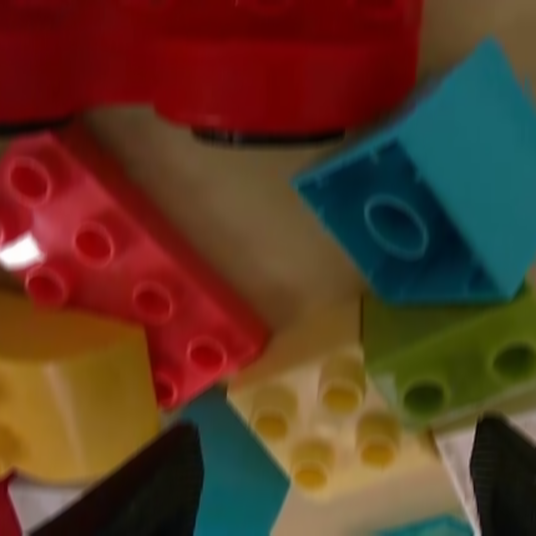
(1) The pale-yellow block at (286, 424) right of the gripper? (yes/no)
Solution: No
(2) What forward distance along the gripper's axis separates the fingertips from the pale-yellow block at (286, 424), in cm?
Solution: Approximately 0.8 centimeters
